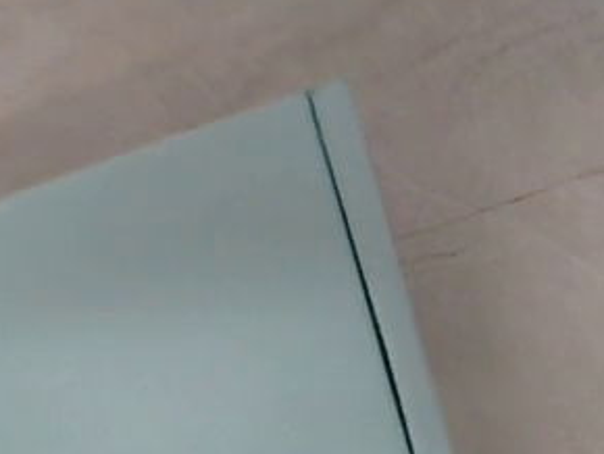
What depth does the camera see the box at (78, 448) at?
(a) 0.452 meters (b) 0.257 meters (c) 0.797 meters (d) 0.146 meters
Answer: d
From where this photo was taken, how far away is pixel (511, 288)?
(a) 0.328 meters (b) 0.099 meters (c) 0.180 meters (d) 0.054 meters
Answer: c
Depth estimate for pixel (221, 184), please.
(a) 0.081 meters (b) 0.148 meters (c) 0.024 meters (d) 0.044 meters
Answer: b
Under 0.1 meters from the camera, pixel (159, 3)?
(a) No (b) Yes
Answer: a
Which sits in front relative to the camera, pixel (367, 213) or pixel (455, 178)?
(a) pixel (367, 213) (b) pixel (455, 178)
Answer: a
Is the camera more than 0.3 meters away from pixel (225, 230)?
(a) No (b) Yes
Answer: a
